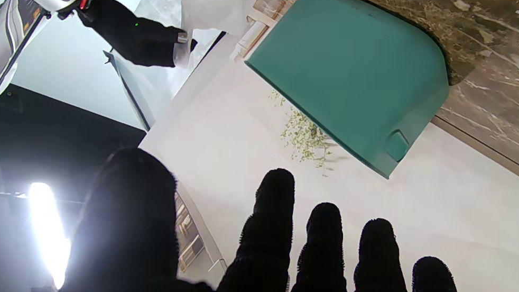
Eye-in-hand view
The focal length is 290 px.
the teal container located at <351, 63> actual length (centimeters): 23
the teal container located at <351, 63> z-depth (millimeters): 317
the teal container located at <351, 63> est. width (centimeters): 14
